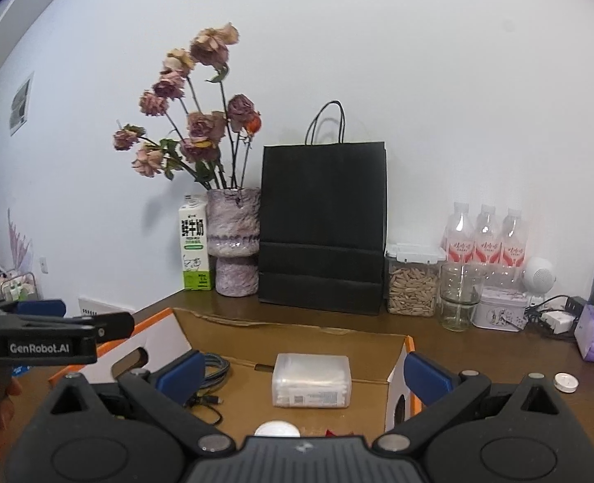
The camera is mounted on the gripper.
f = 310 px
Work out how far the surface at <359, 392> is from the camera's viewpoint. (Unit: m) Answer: 0.325m
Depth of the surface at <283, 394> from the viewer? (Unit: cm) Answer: 29.2cm
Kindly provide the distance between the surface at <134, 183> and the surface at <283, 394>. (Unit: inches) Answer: 34.1in
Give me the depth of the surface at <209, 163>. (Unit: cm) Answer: 61.0cm
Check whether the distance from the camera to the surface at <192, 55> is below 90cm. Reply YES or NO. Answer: YES
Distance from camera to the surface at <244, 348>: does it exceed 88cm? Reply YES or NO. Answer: NO
